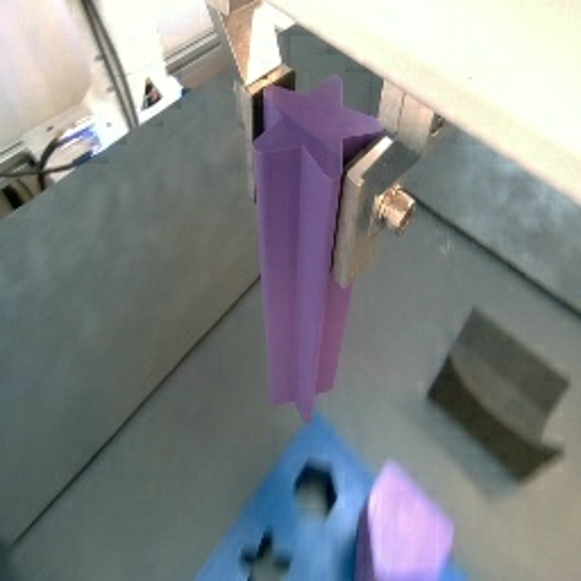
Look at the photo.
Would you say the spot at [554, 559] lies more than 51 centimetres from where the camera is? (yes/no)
No.

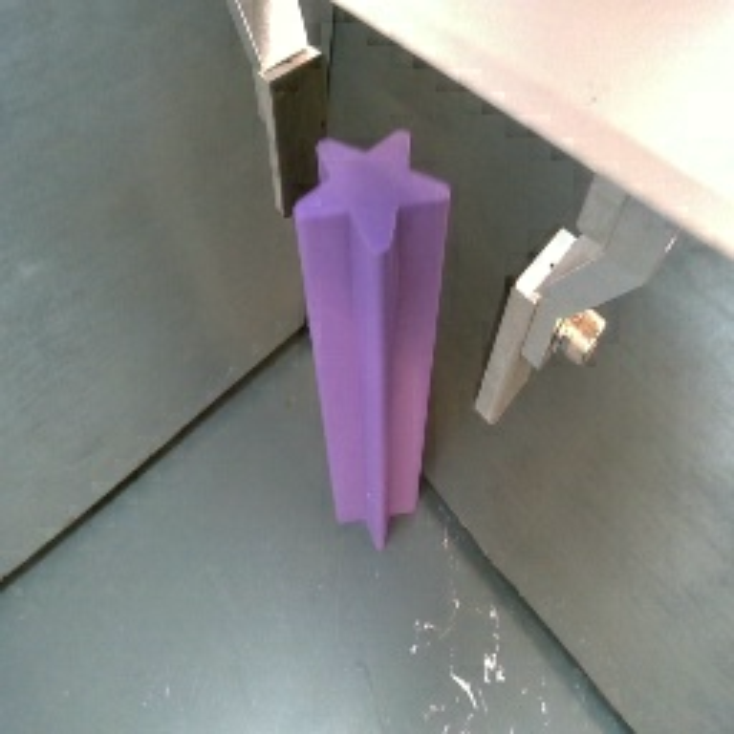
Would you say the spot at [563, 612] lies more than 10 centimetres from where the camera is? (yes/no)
Yes.

